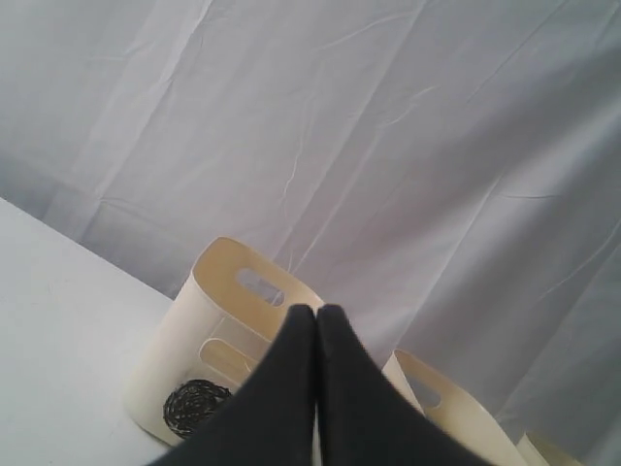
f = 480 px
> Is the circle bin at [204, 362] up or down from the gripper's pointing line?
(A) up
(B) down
(B) down
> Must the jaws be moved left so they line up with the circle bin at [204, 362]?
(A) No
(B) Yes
(B) Yes
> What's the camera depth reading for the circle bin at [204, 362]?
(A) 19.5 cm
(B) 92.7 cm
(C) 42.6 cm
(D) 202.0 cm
(C) 42.6 cm
